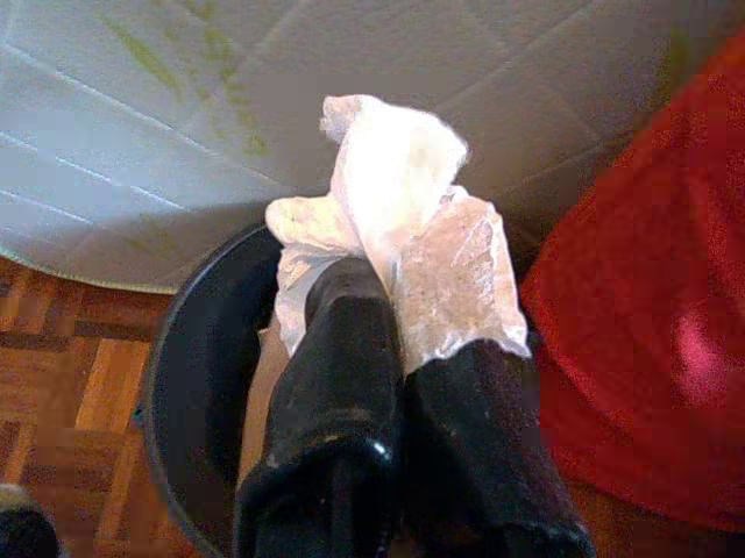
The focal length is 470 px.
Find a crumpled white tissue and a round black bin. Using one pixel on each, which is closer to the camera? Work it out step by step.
Crumpled white tissue: pixel (390, 222), depth ≈ 9.4 cm
Round black bin: pixel (192, 385), depth ≈ 39.5 cm
Comparison: 9.4 < 39.5
Closer: crumpled white tissue
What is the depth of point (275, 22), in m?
0.242
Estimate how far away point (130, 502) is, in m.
0.587
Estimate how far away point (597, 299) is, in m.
0.274
